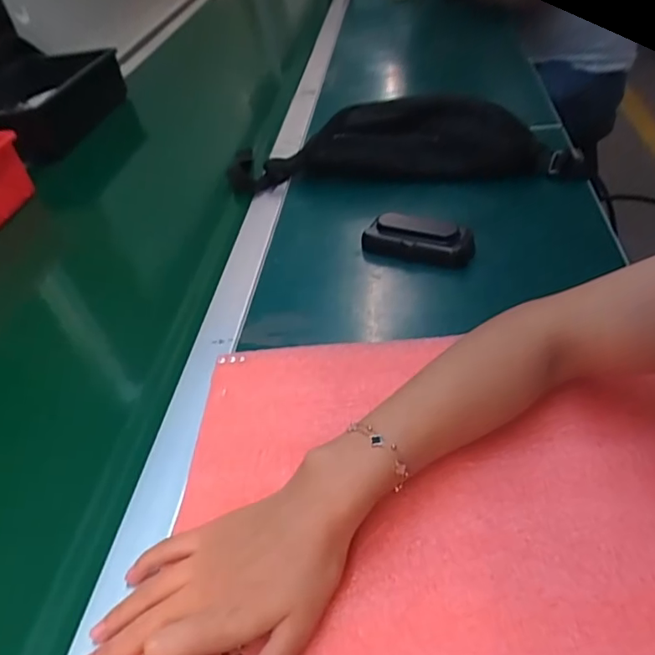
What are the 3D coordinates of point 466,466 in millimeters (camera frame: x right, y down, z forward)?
(89, 89, 350)

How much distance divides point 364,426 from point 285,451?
77mm

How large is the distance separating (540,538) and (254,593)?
16.1 cm

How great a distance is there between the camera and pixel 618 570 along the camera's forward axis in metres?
0.286

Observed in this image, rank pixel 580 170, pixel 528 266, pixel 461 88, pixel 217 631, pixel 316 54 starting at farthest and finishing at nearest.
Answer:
pixel 461 88 > pixel 316 54 > pixel 580 170 > pixel 528 266 > pixel 217 631

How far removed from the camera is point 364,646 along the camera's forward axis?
0.283m

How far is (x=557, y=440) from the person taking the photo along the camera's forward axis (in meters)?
0.353

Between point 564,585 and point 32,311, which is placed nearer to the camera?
point 564,585

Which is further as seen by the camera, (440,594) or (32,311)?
(32,311)

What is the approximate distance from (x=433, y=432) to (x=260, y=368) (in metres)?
0.163

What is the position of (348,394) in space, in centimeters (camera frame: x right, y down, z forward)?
(1.5, 5.0, 40.7)

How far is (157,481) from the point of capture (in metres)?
0.390

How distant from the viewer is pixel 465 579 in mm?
298

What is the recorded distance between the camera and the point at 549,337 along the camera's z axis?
34.5 centimetres

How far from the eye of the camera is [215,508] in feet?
1.171

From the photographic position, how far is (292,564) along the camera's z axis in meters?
0.287

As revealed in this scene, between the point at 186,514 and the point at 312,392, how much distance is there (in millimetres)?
122

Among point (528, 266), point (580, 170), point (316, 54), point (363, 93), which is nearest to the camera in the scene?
point (528, 266)

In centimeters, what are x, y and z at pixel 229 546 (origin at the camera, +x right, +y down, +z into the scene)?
(-5.4, 12.2, 30.5)

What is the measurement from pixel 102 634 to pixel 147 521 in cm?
7.1

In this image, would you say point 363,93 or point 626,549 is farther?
point 363,93

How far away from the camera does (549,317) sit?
0.353 m

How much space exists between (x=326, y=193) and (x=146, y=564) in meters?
0.426
